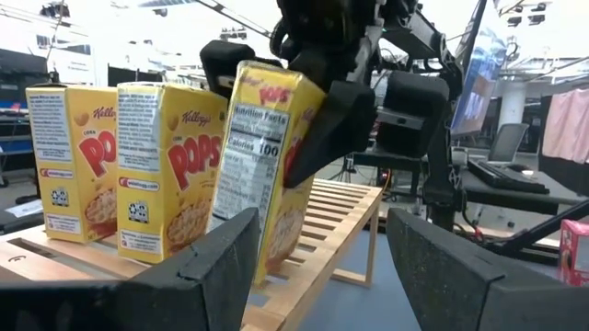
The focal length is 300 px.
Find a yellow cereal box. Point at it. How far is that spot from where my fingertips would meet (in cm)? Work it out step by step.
Where the fingertips would meet: at (324, 220), depth ~ 11.0 cm
Yellow cereal box: at (72, 113), depth ~ 21.4 cm
Ahead = object depth - fingertip depth = 21.4 - 11.0 = 10.4 cm
Right of the fingertips ~ -17.3 cm
Down from the fingertips ~ -5.9 cm
Total distance = sqrt(ahead**2 + right**2 + down**2) = sqrt(10.4**2 + (-17.3)**2 + (-5.9)**2) = 21.0 cm
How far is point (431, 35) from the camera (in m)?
0.41
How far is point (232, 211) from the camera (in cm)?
16.2
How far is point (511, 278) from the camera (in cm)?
5.9
